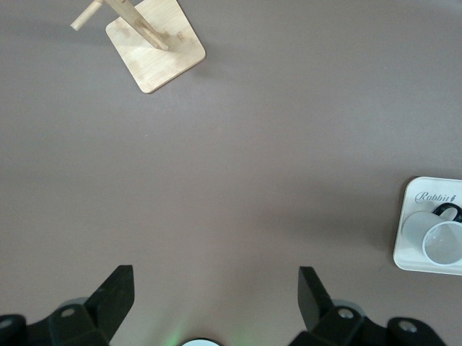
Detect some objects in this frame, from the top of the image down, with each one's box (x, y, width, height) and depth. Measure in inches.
1. wooden mug rack: [71, 0, 135, 93]; 18.5 in
2. white rectangular tray: [393, 177, 69, 98]; 24.5 in
3. white mug: [402, 203, 60, 63]; 23.1 in

